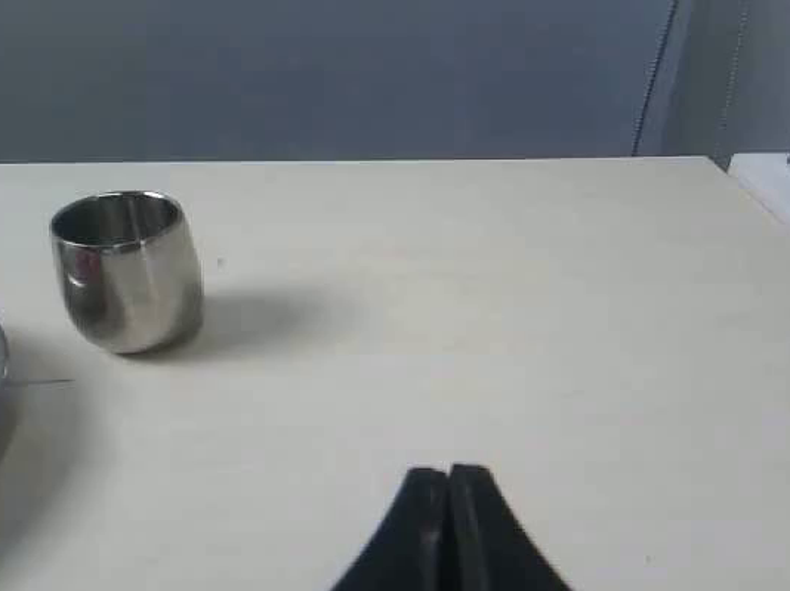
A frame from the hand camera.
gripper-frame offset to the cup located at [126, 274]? 16.6 centimeters left / 3.7 centimeters down / 26.9 centimeters forward.
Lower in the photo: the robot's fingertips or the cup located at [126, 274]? The robot's fingertips.
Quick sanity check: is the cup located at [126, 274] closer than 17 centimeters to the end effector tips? No.
